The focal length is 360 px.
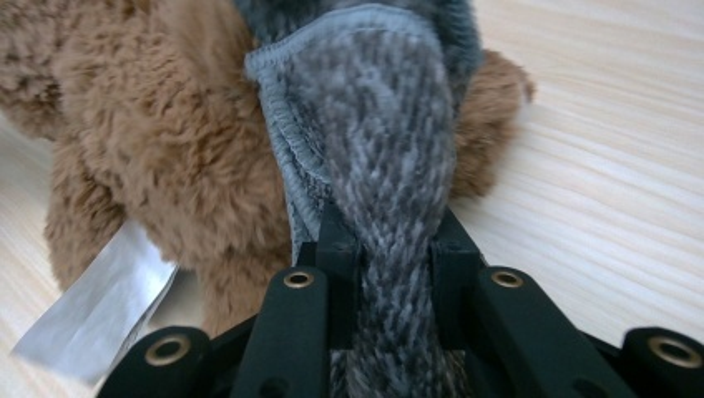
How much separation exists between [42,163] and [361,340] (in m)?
0.321

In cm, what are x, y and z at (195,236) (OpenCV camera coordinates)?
(-6.5, 1.6, 14.9)

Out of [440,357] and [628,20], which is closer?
[440,357]

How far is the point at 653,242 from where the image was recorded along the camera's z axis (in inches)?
6.94

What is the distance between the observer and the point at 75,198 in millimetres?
170

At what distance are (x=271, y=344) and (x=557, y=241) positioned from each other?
6.91 inches

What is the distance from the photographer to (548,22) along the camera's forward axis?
9.98 inches

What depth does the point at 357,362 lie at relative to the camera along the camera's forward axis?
3.04 inches

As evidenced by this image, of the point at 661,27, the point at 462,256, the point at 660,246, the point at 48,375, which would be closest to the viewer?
the point at 462,256

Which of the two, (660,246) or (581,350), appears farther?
(660,246)

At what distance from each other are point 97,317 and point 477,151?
0.205 m

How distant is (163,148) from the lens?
5.51 inches

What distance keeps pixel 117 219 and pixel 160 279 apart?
0.117ft

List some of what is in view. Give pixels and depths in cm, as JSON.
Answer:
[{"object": "grey knit sock", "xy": [391, 158], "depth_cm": 7.5}]

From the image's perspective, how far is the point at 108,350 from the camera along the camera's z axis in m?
0.176

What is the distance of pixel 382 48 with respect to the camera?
7.3 cm

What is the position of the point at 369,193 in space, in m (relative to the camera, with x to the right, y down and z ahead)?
(0.004, -0.001, 0.076)

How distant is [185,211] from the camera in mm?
146
